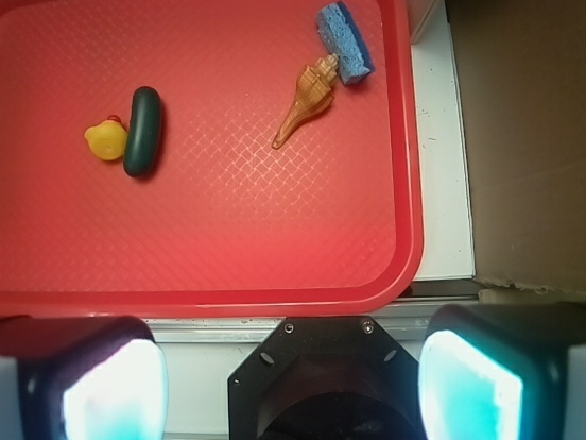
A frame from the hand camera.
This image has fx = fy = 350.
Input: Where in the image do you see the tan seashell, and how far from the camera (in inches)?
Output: column 306, row 104, 11 inches
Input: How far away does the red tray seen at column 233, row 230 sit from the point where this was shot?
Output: 11 inches.
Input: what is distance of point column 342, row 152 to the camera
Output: 12 inches.
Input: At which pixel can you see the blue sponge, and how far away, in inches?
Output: column 343, row 43, 11 inches
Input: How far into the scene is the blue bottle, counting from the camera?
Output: Can't see any blue bottle.
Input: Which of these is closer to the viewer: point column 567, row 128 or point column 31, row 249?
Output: Point column 567, row 128.
